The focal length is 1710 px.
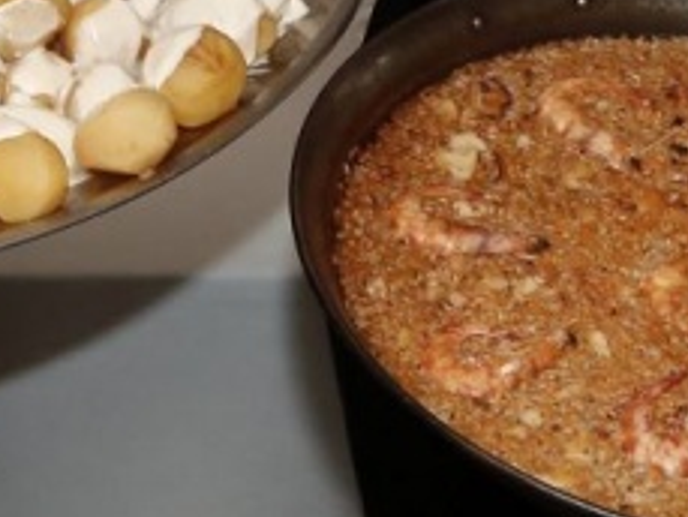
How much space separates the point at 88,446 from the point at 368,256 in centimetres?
82

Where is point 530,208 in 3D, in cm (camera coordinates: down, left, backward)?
(-4, -15, -137)

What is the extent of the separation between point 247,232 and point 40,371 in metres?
0.29

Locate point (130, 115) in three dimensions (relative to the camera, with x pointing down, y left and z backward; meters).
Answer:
(-0.10, 0.15, -1.20)

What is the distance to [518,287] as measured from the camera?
1294mm

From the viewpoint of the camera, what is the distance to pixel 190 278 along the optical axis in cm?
189

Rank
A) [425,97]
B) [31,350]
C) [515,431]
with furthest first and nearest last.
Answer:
[31,350] → [425,97] → [515,431]

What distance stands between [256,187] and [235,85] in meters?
0.70

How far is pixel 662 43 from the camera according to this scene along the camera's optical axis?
1.50 metres

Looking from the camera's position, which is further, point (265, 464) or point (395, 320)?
point (265, 464)

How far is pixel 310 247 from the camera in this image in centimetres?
120

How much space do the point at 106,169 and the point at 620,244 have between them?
1.33ft

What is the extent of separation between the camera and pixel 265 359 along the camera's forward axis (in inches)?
78.2

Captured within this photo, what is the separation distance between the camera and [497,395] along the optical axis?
1.21 m

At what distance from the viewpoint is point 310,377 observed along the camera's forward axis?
201 centimetres

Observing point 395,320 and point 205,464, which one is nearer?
point 395,320

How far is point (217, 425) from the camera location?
204 cm

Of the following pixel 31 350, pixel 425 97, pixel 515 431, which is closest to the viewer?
pixel 515 431

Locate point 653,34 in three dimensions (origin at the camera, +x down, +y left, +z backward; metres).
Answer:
(-0.20, -0.27, -1.50)

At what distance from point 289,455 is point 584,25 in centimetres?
78

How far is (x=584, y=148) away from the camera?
56.3 inches

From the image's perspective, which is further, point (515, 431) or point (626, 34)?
point (626, 34)

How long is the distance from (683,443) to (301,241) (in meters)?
0.29
